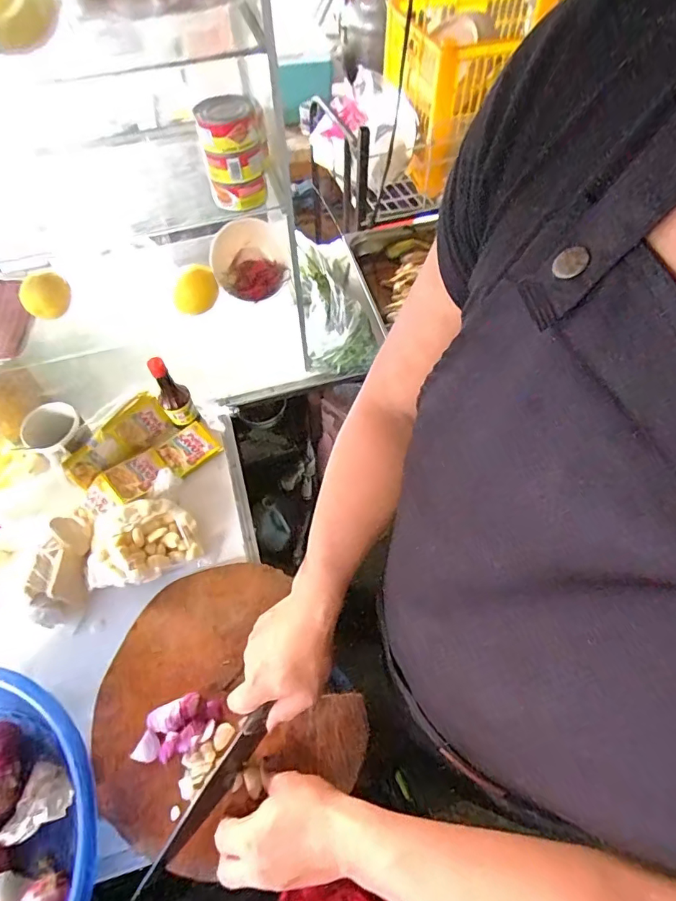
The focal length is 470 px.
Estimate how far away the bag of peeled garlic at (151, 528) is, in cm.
65.7
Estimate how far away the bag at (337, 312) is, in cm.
86.0
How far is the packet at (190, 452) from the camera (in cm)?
75.7
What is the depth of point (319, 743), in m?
0.562
